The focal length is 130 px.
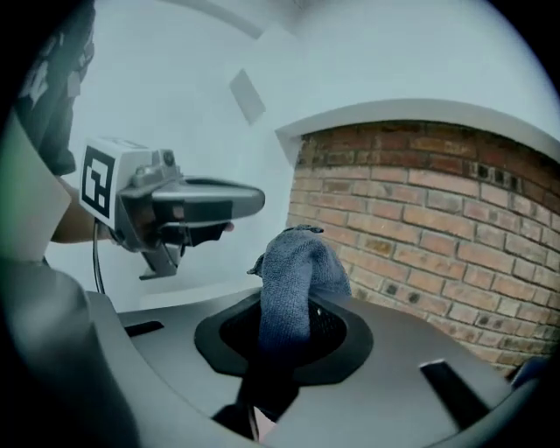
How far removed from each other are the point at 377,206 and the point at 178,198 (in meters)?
0.49

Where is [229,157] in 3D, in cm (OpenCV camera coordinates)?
(-23.3, -28.3, 53.4)

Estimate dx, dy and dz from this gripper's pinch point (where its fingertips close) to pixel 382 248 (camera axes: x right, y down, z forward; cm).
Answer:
(33.0, 3.2, 25.6)

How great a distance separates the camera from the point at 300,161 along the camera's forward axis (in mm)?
629

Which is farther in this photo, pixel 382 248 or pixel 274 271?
pixel 382 248

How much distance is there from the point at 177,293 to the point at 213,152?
1.852ft

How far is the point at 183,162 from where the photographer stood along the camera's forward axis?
1.420 feet

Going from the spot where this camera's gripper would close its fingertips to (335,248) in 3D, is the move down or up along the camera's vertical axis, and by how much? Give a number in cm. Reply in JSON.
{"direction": "down", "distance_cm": 4.7}

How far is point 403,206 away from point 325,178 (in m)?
0.31

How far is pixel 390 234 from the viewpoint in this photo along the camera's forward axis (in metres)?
0.35

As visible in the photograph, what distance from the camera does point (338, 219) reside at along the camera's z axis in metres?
0.48

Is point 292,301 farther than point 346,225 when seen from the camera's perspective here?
No

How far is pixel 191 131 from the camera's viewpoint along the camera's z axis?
426 millimetres

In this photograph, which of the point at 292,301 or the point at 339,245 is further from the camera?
the point at 339,245

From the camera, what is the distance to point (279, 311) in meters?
0.07

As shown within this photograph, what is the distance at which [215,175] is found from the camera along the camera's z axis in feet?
1.68

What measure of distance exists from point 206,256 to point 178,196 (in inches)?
17.86

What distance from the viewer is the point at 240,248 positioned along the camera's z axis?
54.8 centimetres

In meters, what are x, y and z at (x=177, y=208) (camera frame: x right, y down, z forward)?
(-0.086, -0.011, 0.092)

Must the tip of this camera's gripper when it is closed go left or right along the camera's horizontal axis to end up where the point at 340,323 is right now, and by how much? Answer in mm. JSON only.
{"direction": "right", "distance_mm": 38}

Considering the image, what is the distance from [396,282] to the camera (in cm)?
31.9

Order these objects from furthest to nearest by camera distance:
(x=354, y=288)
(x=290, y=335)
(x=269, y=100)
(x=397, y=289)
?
(x=269, y=100), (x=354, y=288), (x=397, y=289), (x=290, y=335)

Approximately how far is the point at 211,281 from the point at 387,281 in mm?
642

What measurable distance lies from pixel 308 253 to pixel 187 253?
493 millimetres

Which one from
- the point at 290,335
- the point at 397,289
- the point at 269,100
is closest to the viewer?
the point at 290,335

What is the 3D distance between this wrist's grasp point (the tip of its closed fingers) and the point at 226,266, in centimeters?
48.6

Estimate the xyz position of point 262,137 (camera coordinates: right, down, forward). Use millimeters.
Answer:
(-87, -379, 538)
